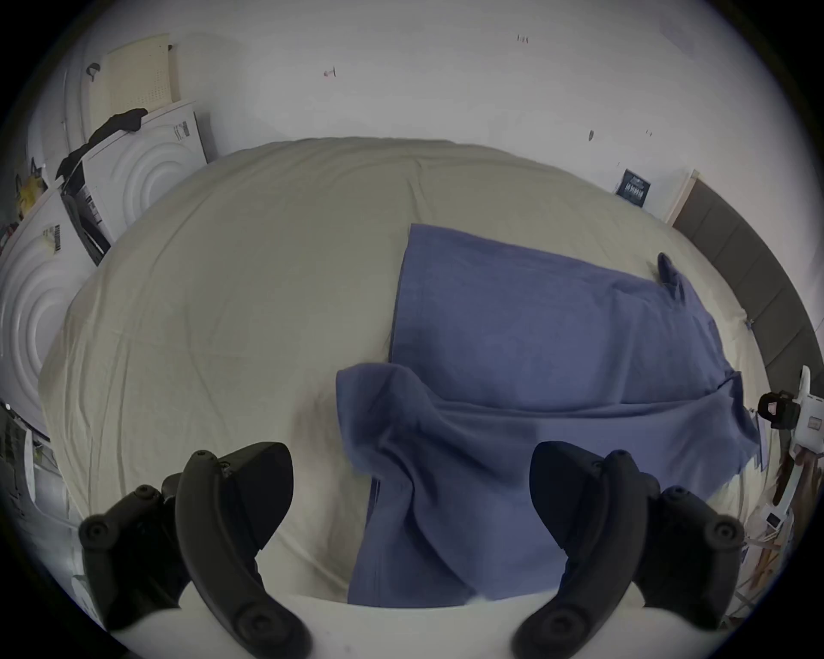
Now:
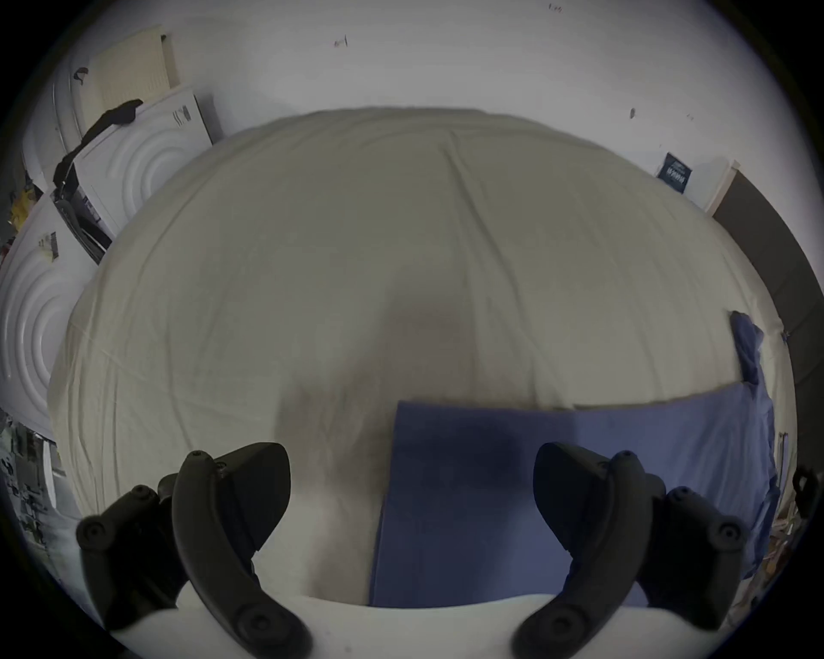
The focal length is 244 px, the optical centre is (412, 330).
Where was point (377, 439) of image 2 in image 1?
[349, 365]
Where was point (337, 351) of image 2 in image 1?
[323, 311]
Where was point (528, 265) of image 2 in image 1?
[466, 257]
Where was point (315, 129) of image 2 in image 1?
[305, 156]
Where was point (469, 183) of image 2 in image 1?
[427, 203]
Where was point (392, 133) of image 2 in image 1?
[370, 162]
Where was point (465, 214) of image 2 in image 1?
[422, 224]
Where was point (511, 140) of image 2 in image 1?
[471, 168]
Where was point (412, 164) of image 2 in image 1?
[384, 189]
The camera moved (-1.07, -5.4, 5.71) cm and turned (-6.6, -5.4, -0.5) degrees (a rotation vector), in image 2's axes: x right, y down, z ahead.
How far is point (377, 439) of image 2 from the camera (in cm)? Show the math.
Same point in image 1: (349, 365)
Lens distortion: small
With the camera's turn undone = (349, 365) rotated by (6.6, 5.4, 0.5) degrees = (373, 336)
Parallax in y = 336 - 439 = -103 px
Pixels from centre = 336 - 330 = 6 px
Depth = (focal length * move down - pixels from centre * move ahead) / parallax = (244 * (-5.4) - 6 * 5.71) / (-103) = (-1317.6 - 34.26) / (-103) = -1351.86 / (-103) = 13.1 cm
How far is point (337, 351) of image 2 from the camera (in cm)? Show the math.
Same point in image 1: (323, 311)
Lens distortion: small
With the camera's turn undone = (323, 311) rotated by (6.6, 5.4, 0.5) degrees = (347, 283)
Parallax in y = 283 - 351 = -68 px
Pixels from centre = 283 - 330 = -47 px
Depth = (focal length * move down - pixels from centre * move ahead) / parallax = (244 * (-5.4) - (-47) * 5.71) / (-68) = (-1317.6 - (-268.37)) / (-68) = -1049.23 / (-68) = 15.4 cm
